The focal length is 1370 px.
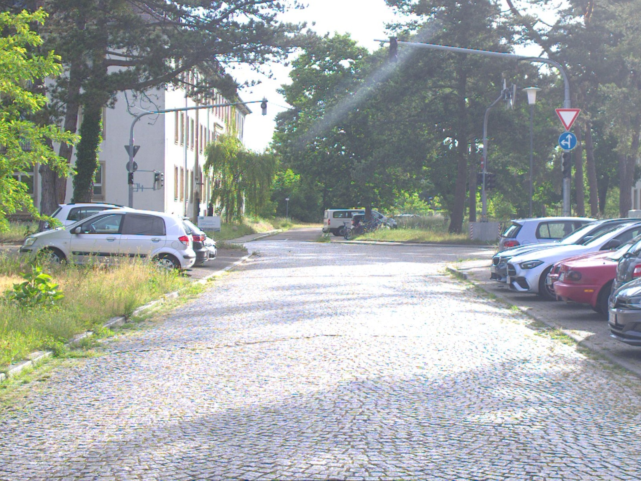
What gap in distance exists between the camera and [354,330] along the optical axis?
17.9 m

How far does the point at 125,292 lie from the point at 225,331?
448 centimetres

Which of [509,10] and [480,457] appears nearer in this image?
[480,457]

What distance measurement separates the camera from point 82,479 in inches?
312

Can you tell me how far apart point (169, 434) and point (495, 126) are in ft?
193

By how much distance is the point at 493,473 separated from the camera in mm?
8198

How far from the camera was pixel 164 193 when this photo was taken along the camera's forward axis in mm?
78676

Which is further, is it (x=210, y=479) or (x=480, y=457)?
(x=480, y=457)

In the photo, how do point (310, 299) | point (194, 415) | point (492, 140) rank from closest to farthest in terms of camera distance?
point (194, 415) < point (310, 299) < point (492, 140)

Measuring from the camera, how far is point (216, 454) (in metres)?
8.61

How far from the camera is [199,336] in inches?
668

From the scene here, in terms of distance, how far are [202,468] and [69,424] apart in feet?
7.27

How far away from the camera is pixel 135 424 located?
996 cm

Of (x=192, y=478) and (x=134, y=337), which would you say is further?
(x=134, y=337)

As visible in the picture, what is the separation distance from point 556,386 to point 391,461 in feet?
14.8

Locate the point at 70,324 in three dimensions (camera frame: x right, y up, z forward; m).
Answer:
(-2.94, -0.98, 16.13)

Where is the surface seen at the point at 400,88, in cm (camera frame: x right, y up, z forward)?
(419, 792, 7205)

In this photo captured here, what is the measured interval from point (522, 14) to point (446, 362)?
6151cm

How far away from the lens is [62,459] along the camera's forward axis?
28.2ft

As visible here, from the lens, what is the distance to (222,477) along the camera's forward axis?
7846mm

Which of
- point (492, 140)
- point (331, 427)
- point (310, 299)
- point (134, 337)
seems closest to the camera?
point (331, 427)

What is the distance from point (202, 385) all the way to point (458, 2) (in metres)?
60.0

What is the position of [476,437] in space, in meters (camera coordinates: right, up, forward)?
(1.07, -1.34, 9.41)
